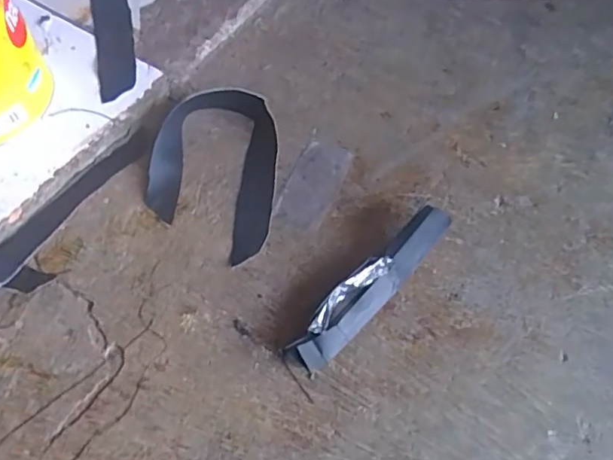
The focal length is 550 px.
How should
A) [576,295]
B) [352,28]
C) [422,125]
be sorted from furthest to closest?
[352,28] > [422,125] > [576,295]

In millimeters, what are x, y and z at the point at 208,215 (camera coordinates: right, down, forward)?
(-94, -14, 527)

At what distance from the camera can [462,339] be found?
18.23 inches

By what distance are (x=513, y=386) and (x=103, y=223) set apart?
0.390m

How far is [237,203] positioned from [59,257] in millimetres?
167

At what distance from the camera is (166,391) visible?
43.8 cm

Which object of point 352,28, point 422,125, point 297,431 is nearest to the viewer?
point 297,431

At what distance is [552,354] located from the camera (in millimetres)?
455

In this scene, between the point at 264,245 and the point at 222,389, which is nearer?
the point at 222,389

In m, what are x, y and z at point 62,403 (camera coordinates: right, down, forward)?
(-0.191, 0.136, 0.433)

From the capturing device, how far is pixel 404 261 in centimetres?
48.7

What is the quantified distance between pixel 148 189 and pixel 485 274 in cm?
32.4

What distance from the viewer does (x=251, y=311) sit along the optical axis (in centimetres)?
47.5

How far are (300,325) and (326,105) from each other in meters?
0.260

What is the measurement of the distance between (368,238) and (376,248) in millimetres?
14

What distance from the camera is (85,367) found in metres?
0.448

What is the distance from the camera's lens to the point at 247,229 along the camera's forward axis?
1.701ft

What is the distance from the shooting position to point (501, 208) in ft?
1.743

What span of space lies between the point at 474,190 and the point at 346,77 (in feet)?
0.647

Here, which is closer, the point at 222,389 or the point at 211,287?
the point at 222,389

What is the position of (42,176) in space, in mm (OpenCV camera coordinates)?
(-252, -51, 530)

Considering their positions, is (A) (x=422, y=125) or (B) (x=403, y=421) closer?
(B) (x=403, y=421)

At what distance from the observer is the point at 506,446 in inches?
16.51
